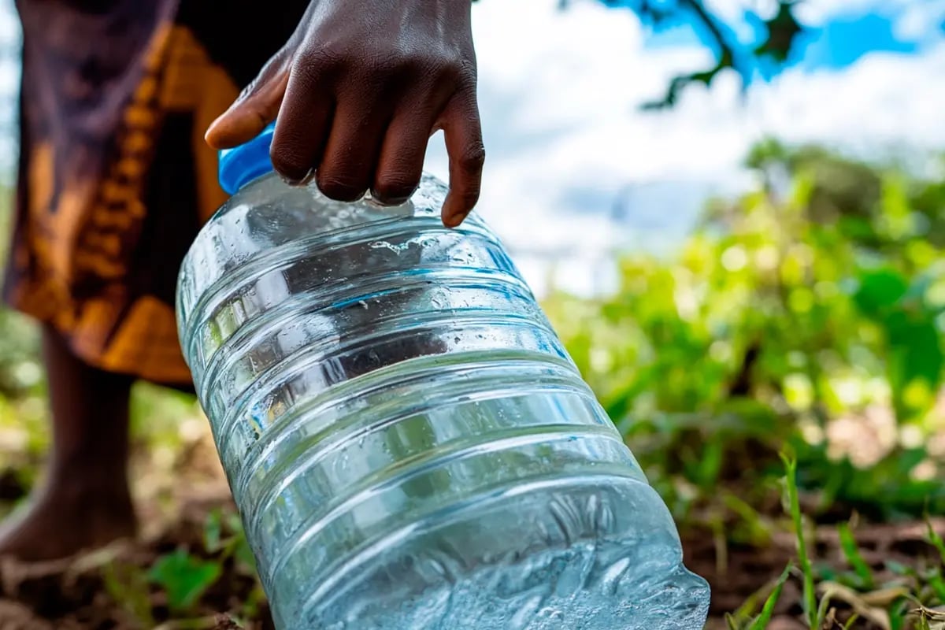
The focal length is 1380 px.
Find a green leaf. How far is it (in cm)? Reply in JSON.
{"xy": [183, 578], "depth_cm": 83.9}
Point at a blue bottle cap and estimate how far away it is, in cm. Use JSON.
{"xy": [246, 161], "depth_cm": 67.4}
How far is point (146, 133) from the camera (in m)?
0.96
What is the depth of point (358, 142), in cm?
57.6
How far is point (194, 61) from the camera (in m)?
0.94
